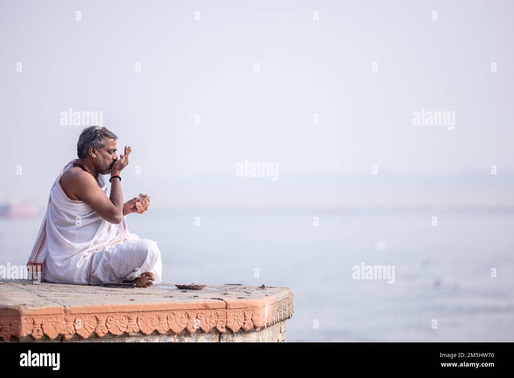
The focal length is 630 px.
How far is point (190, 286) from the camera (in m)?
4.984
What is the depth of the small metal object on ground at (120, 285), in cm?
486.7
